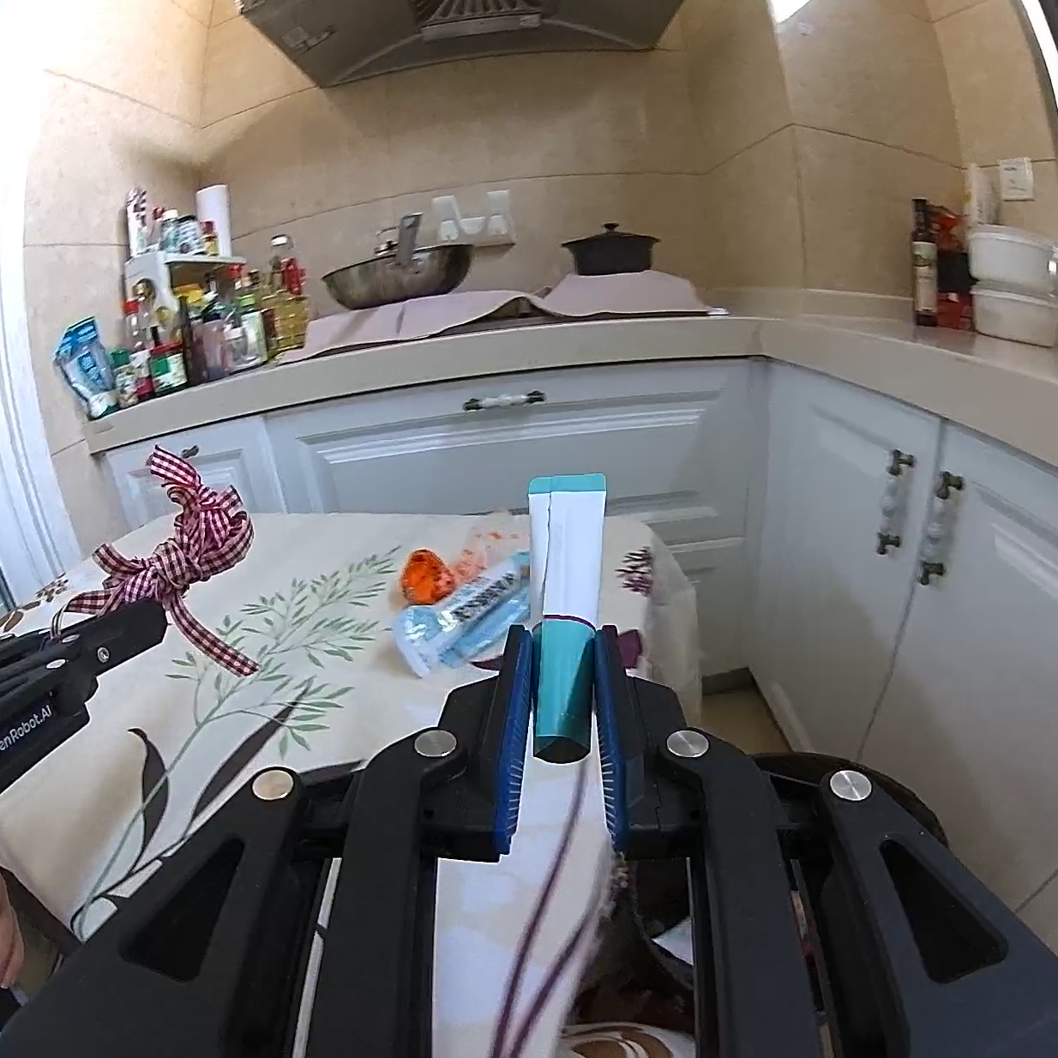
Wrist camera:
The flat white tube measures 0.016 metres across.
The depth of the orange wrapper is 0.389 metres.
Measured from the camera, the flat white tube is 0.144 metres away.
